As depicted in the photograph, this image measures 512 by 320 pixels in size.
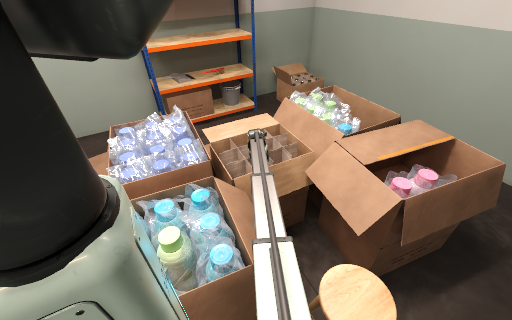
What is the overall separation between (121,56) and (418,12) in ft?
9.89

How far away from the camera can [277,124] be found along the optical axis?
1.72 m

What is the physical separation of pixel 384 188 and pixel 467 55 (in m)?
1.87

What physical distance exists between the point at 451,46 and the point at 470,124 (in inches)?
28.12

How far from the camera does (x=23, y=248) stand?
101mm

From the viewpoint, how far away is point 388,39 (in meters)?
2.61

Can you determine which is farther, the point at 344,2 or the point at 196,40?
the point at 344,2

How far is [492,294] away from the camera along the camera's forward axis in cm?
138.2

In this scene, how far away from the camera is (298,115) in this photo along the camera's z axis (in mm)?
1713

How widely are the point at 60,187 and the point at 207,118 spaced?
300.6 cm

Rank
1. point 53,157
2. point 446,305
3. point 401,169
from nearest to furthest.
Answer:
point 53,157 → point 446,305 → point 401,169

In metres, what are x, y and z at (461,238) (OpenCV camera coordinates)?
(1.419, 0.542, 1.672)

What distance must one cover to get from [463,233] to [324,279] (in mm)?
1350

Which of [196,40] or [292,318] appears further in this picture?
[196,40]

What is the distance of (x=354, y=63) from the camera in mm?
3097

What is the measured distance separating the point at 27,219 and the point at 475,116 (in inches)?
114.20

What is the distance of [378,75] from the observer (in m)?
2.85

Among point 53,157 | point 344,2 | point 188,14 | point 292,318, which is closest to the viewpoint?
point 53,157

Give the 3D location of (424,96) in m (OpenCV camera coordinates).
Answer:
(1.713, -0.646, 2.462)

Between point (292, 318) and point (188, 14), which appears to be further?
point (188, 14)

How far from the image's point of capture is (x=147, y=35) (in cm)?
9.9

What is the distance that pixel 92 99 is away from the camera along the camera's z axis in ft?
8.97

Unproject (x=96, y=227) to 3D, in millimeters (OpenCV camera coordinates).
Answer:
(-81, 34, 122)
